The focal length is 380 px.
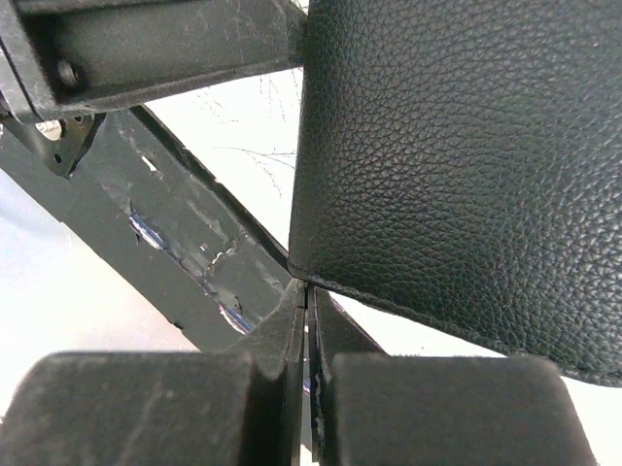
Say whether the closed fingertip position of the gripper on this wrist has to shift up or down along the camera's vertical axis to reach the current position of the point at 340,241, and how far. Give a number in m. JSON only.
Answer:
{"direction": "up", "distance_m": 0.018}

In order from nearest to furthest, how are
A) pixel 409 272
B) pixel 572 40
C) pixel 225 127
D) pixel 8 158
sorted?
1. pixel 572 40
2. pixel 409 272
3. pixel 225 127
4. pixel 8 158

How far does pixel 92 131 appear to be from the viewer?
23.9 centimetres

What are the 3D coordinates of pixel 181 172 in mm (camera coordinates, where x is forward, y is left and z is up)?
(237, 81, 40)

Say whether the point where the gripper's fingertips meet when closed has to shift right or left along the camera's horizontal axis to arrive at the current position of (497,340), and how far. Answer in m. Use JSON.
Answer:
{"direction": "right", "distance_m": 0.050}

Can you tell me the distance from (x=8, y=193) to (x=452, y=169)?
0.339 meters

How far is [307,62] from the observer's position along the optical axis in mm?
109

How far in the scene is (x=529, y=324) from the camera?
94 millimetres

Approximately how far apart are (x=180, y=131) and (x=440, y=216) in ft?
0.565

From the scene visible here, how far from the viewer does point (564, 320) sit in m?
0.090

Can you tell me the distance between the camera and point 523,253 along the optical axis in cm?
9.1

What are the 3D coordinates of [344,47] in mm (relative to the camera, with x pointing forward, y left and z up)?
(98, -9, 49)

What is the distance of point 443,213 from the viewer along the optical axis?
3.75 inches

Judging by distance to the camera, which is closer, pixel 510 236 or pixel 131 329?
pixel 510 236

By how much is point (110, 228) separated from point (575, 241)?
0.921 ft

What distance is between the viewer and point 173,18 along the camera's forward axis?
0.335 feet

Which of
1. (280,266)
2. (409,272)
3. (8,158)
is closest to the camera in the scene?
(409,272)

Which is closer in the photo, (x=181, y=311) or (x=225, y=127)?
(x=225, y=127)

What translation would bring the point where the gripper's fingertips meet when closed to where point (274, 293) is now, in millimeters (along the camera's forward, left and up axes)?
(110, 24, -19)

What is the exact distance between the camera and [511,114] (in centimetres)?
8.5

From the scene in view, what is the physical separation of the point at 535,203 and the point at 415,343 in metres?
0.166

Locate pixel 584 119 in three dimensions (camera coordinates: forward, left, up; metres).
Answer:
(0.081, -0.059, 0.025)

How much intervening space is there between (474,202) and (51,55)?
109mm

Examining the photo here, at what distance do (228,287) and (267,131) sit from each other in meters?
0.119

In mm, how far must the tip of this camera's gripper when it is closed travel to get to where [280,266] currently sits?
99

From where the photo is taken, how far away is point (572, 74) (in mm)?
80

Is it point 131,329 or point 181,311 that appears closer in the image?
point 181,311
